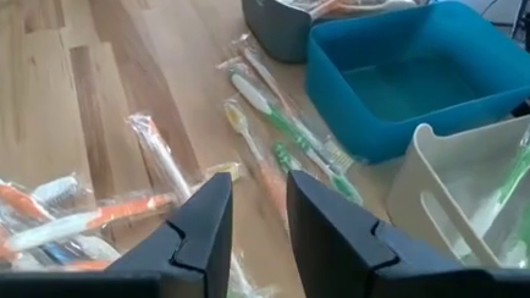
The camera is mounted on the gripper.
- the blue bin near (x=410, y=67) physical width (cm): 19.3
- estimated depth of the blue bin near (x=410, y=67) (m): 0.430
